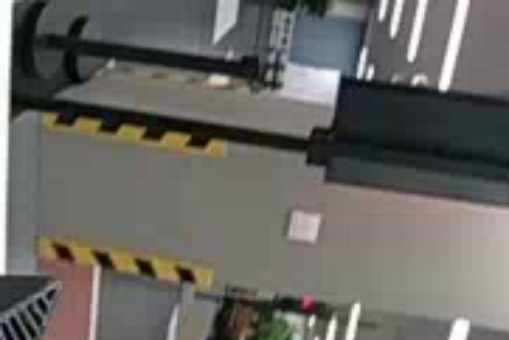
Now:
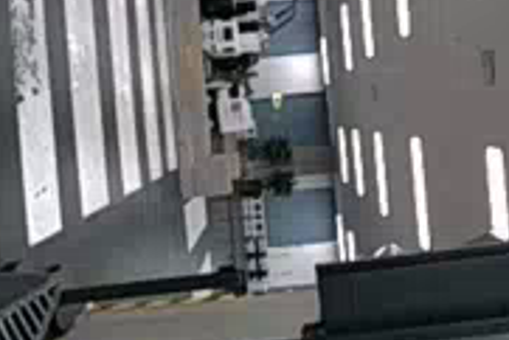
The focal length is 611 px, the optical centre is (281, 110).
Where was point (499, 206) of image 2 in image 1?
out of view
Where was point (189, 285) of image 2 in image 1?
[210, 66]
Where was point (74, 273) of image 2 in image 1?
[100, 30]
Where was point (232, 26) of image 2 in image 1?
out of view
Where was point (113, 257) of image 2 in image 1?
[141, 26]
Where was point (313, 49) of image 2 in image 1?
out of view
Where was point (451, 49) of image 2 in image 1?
out of view
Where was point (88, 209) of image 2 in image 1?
out of view
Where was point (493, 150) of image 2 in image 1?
out of view
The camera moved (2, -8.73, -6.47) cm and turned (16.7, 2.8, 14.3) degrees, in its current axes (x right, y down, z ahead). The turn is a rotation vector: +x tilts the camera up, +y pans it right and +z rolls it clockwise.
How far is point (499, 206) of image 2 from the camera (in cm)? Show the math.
Same point in image 1: out of view, so can't triangulate
Depth ~ 447.4 cm
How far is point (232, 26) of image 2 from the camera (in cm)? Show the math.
Same point in image 1: out of view, so can't triangulate
Depth ~ 983.9 cm
